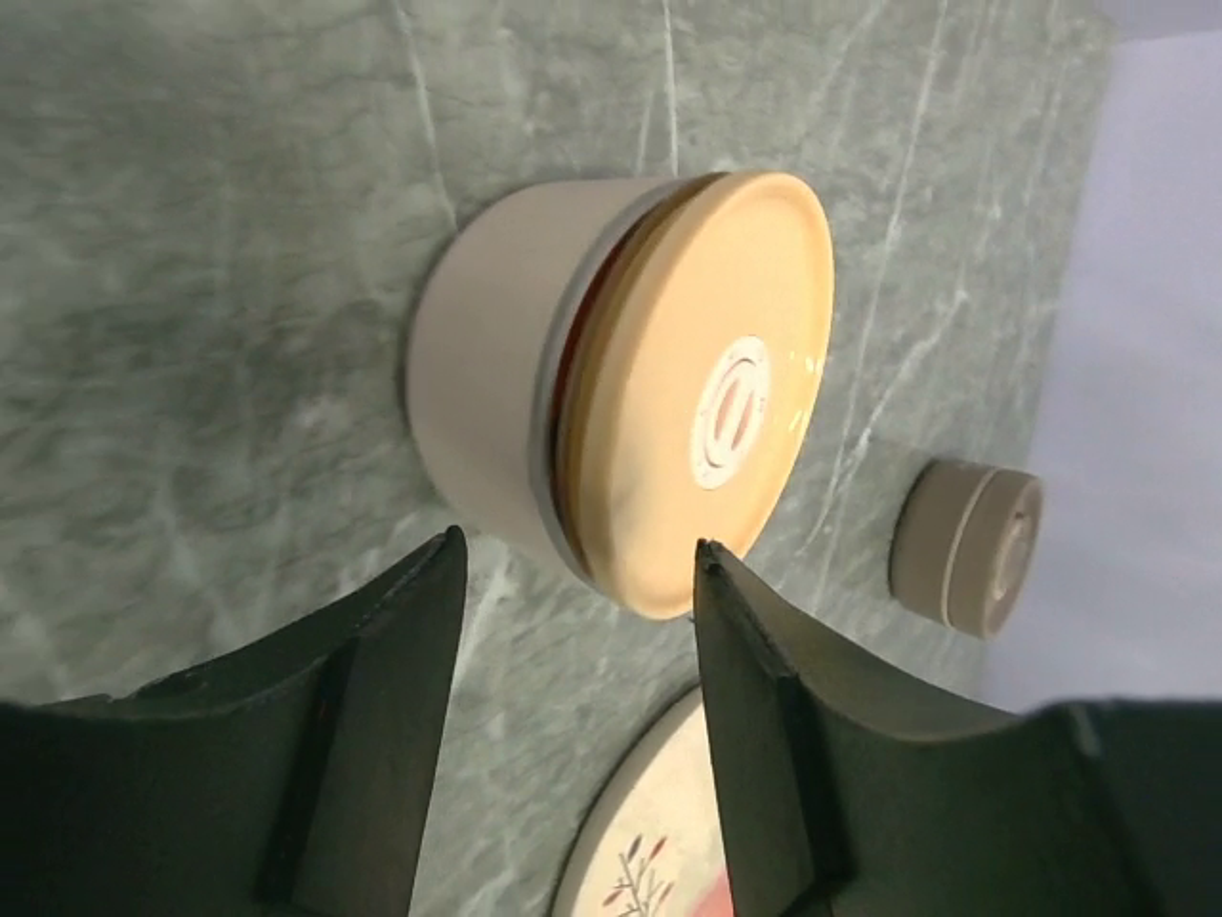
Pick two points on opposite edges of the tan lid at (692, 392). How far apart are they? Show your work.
True size: about 10.3 cm
Edge pixels: (632, 606), (755, 174)
Apparent size = sqrt((755 - 632)^2 + (606 - 174)^2) = 449 px
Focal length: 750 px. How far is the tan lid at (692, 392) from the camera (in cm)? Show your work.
Distance from the camera = focal length * true size / apparent size = 750 * 10.3 / 449 = 17.2 cm
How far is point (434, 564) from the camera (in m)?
0.123
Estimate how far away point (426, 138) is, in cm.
19.6
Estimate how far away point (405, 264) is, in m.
0.201
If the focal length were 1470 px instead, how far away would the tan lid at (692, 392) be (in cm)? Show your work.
Distance from the camera = focal length * true size / apparent size = 1470 * 10.3 / 449 = 33.7 cm
